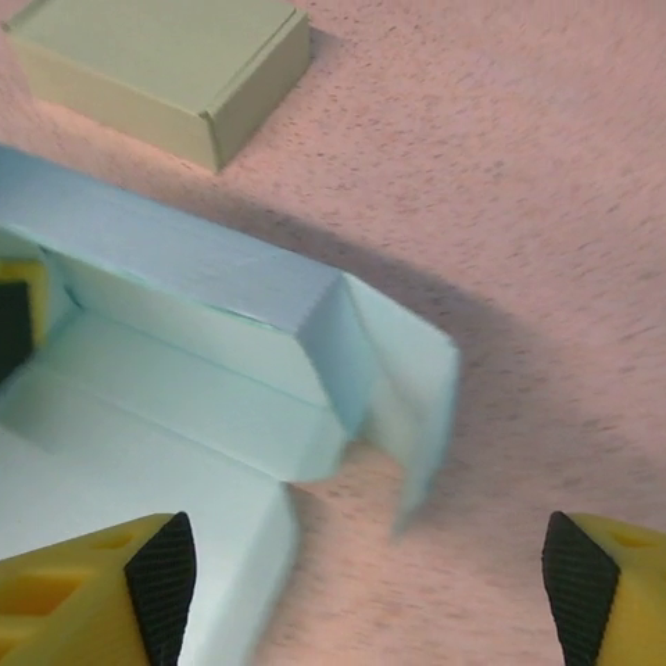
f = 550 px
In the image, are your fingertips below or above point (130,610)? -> In the image, the fingertips are above point (130,610).
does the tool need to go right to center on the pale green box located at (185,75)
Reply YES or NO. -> NO
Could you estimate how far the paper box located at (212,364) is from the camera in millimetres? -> The camera's distance to the paper box located at (212,364) comes out to 272 mm.
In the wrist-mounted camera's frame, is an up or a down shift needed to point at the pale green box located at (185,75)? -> To line up on the pale green box located at (185,75), the camera view shows the gripper should go up.
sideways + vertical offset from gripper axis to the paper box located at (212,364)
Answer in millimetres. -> The alignment correction needed for the paper box located at (212,364) in the gripper frame is 76 mm left and 60 mm down.
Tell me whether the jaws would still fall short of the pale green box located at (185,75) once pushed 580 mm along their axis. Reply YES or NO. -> NO
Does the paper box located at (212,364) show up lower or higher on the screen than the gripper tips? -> The paper box located at (212,364) is higher in the frame.
